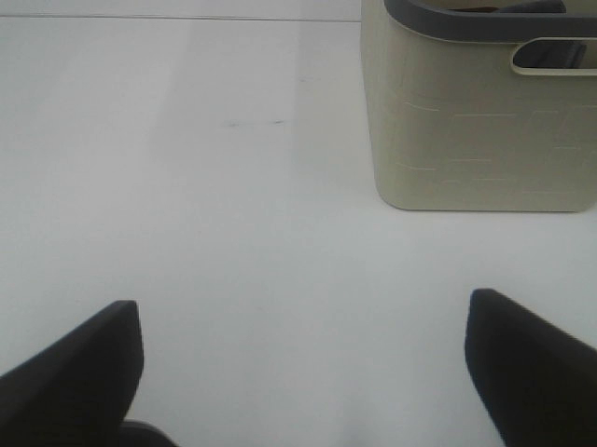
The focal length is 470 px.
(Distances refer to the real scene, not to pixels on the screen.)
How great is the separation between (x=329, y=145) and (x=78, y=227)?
26.6cm

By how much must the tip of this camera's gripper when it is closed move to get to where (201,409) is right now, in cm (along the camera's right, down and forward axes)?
(-7.1, 11.5, 22.0)

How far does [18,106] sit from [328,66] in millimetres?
379

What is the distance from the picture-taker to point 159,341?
1.224 feet

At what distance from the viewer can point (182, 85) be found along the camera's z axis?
0.583 meters

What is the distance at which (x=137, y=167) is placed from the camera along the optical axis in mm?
495

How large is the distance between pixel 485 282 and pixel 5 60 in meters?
0.640

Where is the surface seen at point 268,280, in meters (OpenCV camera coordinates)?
(-0.027, 0.064, 0.406)

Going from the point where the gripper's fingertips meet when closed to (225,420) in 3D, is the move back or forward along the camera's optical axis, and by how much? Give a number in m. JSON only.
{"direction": "forward", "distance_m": 0.215}

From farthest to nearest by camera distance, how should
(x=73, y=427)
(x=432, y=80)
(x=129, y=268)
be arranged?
(x=129, y=268)
(x=432, y=80)
(x=73, y=427)

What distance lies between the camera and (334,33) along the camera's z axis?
653 mm

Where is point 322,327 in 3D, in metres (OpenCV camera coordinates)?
(0.019, 0.097, 0.379)

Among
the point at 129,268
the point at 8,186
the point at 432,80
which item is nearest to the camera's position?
the point at 432,80

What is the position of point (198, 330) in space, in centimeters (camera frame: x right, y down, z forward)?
(-8.1, 9.9, 37.8)

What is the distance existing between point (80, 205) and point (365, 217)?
279 millimetres

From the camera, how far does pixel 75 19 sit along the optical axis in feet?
2.239

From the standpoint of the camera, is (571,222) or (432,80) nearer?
(432,80)

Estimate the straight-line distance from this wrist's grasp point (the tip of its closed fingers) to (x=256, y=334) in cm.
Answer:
26.7

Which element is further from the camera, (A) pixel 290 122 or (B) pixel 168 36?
(B) pixel 168 36

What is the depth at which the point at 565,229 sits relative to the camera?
438mm

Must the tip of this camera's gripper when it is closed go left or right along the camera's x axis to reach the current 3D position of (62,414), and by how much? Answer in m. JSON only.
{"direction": "left", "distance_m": 0.042}

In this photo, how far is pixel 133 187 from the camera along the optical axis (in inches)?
18.73

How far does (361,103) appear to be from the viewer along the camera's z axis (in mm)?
557

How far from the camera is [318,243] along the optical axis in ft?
1.412

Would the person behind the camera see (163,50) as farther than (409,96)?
Yes

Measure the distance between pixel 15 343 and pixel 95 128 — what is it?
0.253 m

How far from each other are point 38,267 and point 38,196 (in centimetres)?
8.7
